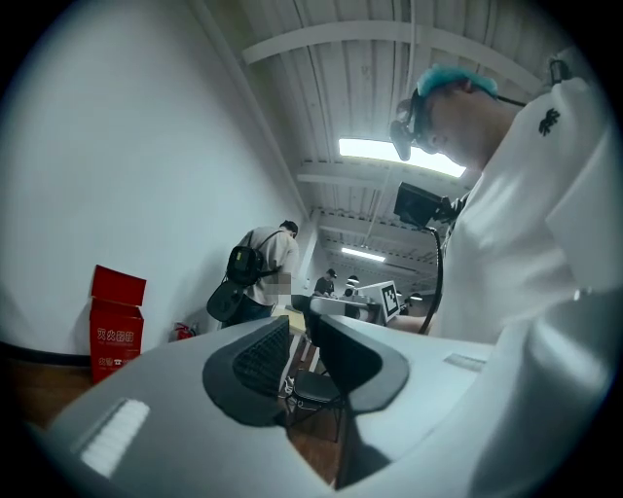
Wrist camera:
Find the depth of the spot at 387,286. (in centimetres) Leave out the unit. 23.3
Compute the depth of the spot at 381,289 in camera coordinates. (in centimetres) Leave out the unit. 22.4
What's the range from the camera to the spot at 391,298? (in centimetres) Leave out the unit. 22.8
